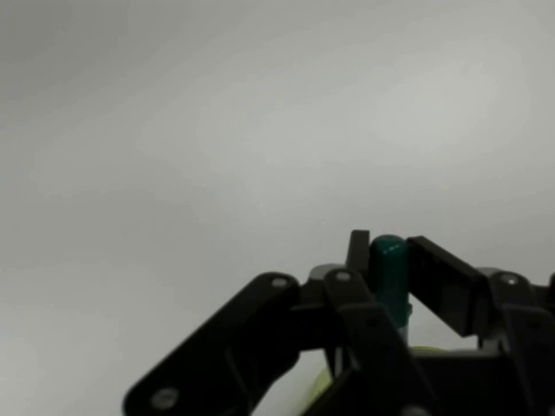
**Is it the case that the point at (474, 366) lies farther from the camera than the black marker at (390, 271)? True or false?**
false

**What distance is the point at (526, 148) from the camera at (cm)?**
approximately 32 cm

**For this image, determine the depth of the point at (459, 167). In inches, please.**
approximately 12 in

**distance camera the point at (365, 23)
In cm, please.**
approximately 35 cm

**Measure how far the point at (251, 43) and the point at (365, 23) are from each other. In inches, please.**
approximately 4 in

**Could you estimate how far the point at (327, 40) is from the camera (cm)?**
approximately 35 cm

